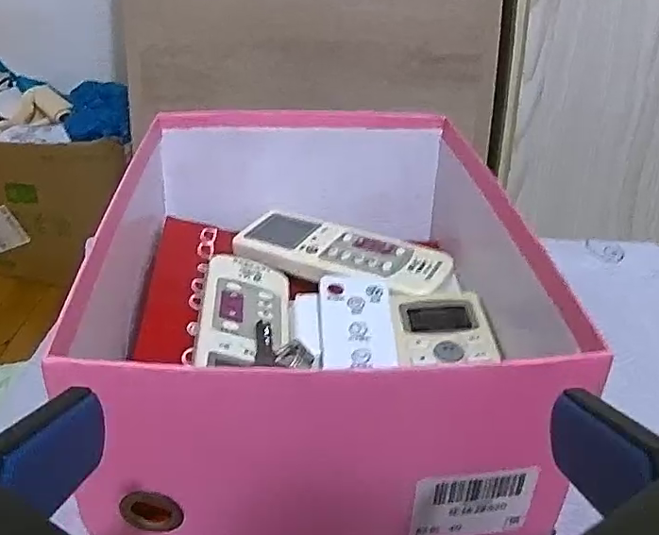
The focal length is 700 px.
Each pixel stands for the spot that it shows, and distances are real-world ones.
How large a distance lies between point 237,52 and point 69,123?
40.5 cm

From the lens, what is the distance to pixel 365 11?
0.784m

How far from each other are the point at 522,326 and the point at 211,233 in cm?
24.4

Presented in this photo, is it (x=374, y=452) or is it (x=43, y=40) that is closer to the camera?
(x=374, y=452)

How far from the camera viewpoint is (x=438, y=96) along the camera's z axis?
0.828 metres

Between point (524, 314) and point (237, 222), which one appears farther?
point (237, 222)

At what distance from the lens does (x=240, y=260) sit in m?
0.449

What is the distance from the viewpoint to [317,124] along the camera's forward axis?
49.1 cm

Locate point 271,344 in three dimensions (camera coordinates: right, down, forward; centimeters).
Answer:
(-3.2, 4.3, 39.0)

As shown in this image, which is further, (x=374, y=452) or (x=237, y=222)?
(x=237, y=222)

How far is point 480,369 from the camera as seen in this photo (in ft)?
0.775

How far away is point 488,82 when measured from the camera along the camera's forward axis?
2.669ft

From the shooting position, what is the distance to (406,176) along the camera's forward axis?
51.3 centimetres

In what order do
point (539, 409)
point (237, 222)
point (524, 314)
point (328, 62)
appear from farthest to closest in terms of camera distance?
point (328, 62), point (237, 222), point (524, 314), point (539, 409)

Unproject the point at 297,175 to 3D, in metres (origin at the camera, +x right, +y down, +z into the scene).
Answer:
(-0.023, -0.066, 0.506)

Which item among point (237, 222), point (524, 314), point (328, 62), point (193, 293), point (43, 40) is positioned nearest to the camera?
point (524, 314)

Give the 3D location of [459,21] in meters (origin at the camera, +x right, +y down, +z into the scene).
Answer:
(0.152, -0.286, 0.780)

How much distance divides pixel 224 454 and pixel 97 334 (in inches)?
3.83

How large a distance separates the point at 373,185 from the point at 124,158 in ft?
1.862

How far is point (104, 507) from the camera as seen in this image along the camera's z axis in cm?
26.2

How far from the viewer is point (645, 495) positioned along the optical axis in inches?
3.03

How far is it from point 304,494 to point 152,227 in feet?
0.807

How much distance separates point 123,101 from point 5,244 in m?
0.316
